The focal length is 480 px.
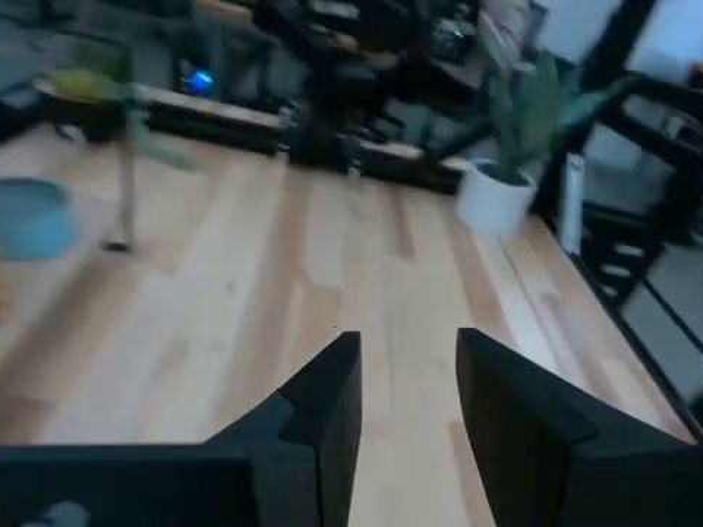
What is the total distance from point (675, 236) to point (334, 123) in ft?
2.03

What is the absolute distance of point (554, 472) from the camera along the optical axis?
61mm

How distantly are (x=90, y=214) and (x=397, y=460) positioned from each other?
317 mm

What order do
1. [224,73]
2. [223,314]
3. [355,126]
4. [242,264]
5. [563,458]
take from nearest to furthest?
[563,458] → [223,314] → [242,264] → [355,126] → [224,73]

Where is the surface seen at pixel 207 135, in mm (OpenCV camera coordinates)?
(-211, -187, 701)

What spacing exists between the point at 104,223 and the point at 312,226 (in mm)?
233

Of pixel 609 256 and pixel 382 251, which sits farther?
pixel 609 256

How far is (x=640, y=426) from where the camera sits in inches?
2.41

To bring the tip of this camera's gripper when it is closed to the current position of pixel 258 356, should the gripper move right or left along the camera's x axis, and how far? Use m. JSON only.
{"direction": "left", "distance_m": 0.086}

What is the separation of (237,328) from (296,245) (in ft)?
0.50

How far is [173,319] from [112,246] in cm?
11.4

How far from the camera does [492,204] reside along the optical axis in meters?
0.65

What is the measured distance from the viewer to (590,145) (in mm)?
739

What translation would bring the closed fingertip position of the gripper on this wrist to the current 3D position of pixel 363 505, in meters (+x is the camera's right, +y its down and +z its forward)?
(-0.005, 0.130, 0.182)

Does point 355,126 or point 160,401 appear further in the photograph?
point 355,126

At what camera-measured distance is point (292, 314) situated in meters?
0.43

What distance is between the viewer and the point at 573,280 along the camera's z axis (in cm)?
60.7

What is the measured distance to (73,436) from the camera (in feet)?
0.94

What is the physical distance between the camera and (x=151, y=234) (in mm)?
479

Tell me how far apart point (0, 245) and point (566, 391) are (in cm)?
37.3

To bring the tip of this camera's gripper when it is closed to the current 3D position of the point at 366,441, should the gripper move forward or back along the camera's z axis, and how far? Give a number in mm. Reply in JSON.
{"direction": "forward", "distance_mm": 222}

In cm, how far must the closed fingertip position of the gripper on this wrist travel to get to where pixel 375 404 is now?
26.7

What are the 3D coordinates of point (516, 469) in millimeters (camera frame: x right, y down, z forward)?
(26, 33, 74)

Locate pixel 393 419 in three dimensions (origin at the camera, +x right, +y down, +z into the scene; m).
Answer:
(0.031, 0.117, 0.352)

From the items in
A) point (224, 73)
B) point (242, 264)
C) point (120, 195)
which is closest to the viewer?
point (242, 264)

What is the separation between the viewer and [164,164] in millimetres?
612

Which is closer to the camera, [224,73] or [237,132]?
[237,132]
